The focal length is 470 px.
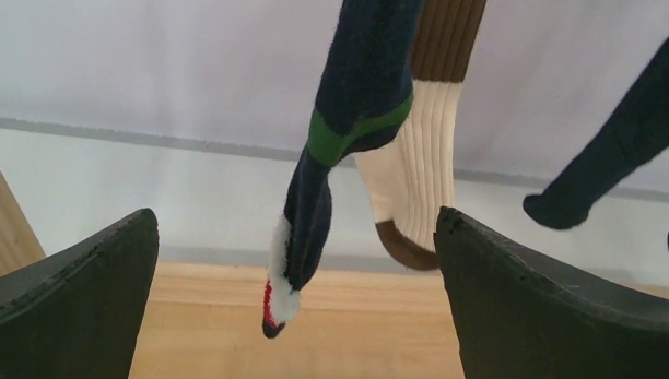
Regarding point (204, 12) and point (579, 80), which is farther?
point (579, 80)

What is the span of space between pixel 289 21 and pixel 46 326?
1.432 ft

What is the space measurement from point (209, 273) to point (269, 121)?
8.93 inches

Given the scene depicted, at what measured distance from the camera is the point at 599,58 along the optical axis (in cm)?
52.0

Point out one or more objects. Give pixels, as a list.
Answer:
- navy sock (361, 64)

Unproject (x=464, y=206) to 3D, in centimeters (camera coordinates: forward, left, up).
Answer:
(59.2, -15.8, -2.1)

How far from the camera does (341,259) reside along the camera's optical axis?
504 mm

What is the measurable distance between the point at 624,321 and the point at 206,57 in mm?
497

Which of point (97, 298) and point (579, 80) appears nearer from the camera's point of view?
point (97, 298)

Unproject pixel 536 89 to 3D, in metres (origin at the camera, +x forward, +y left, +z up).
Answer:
(0.546, -0.229, 0.115)

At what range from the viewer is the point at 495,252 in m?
0.109

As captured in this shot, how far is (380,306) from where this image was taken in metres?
0.460

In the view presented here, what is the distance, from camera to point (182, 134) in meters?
0.581

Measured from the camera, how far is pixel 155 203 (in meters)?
0.507

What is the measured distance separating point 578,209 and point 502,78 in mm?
244

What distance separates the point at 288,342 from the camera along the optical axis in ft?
1.412

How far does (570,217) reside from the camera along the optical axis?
13.48 inches

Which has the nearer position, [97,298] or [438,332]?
[97,298]
